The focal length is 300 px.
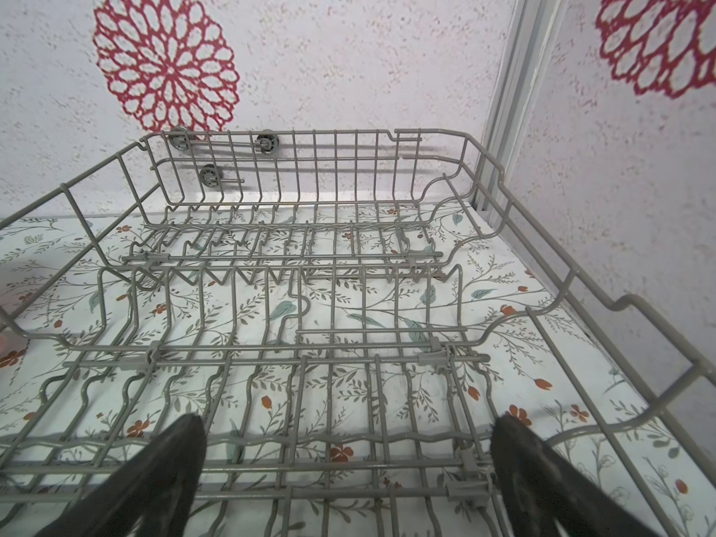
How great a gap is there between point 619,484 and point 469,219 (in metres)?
0.29

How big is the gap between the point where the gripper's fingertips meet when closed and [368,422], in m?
0.13

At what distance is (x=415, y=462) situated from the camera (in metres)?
0.19

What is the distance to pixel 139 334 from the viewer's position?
259mm

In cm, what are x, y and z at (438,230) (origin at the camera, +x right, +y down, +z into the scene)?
(10.8, -4.8, 40.5)

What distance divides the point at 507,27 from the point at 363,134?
22.7 centimetres

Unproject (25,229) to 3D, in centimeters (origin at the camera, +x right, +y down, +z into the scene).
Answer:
(-44.1, -4.9, 38.4)

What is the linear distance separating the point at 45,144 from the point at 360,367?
52.1 centimetres

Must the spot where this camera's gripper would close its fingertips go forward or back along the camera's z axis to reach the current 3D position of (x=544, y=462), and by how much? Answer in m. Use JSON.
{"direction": "back", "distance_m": 0.021}

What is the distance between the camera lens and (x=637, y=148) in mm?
289

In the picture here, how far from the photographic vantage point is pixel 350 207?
17.45 inches

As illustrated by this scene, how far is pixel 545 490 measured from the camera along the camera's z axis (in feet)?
0.24

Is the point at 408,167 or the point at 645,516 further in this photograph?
the point at 408,167

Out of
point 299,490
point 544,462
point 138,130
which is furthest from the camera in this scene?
point 138,130

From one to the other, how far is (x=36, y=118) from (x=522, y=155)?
67.0 cm

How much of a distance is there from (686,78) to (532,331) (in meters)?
0.23

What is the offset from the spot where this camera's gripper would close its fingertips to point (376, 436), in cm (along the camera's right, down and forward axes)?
(1.6, 5.6, 10.7)

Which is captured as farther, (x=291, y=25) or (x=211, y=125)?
(x=211, y=125)

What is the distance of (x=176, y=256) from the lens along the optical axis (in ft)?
1.11

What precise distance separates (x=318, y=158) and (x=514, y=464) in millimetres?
428

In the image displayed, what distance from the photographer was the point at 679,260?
26.1cm

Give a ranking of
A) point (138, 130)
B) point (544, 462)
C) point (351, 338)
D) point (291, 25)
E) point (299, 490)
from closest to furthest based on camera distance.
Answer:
1. point (544, 462)
2. point (299, 490)
3. point (351, 338)
4. point (291, 25)
5. point (138, 130)

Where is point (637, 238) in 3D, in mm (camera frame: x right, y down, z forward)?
(265, -27, 292)

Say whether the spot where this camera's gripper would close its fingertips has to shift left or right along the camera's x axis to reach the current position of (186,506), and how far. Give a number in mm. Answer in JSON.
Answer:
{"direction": "left", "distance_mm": 46}

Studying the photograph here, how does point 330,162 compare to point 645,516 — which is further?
point 330,162

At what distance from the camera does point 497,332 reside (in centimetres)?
27.5

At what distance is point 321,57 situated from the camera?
15.39 inches
